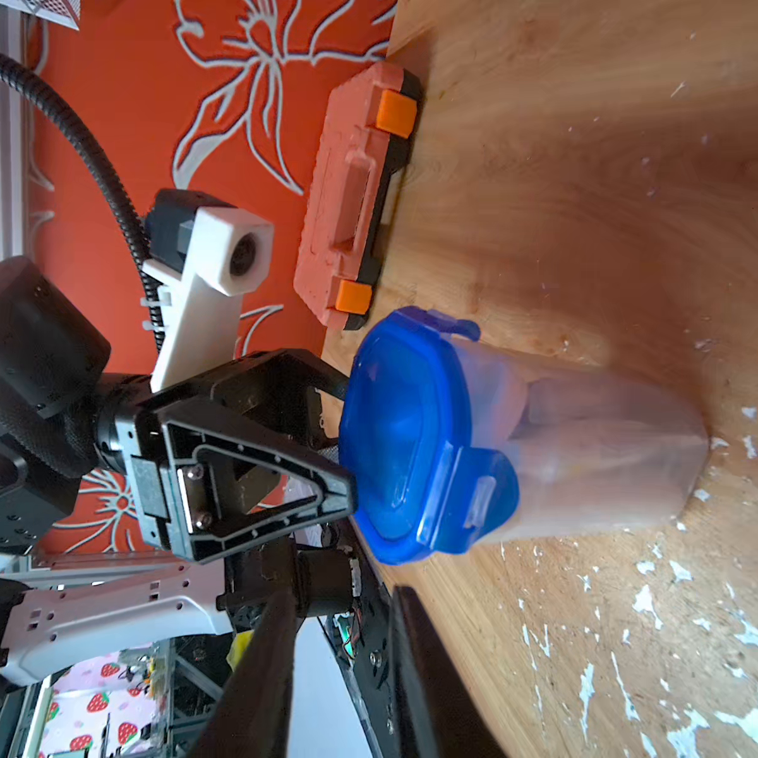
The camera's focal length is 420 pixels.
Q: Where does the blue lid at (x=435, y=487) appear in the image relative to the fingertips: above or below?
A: The blue lid at (x=435, y=487) appears above the fingertips in the image.
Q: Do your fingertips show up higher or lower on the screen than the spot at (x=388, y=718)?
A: The fingertips are higher in the picture.
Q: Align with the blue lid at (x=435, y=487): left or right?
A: Confirmed: right.
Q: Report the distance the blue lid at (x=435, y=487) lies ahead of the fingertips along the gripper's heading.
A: Roughly 0.037 metres ahead of the tips.
